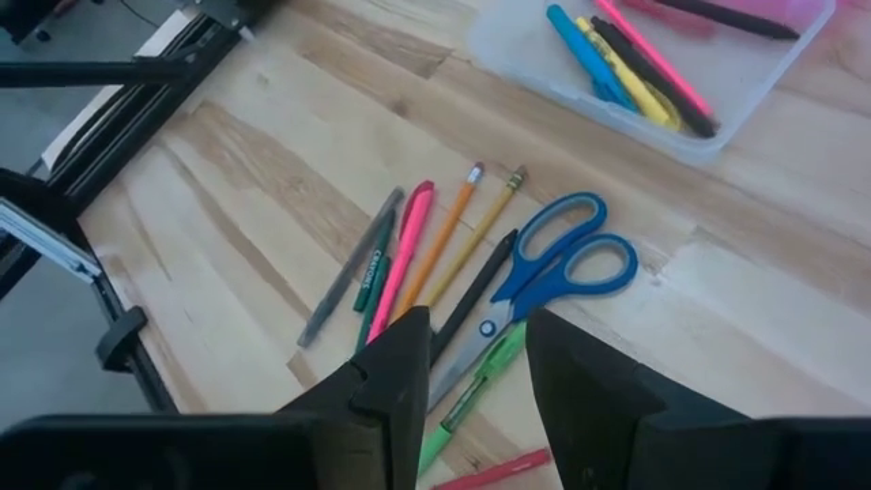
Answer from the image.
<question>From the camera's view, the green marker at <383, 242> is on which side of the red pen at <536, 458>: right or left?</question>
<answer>left</answer>
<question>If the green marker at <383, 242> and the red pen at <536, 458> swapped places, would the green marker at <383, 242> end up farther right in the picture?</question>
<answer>yes</answer>
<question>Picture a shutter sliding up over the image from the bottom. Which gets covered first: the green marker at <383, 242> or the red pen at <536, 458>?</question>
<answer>the red pen</answer>
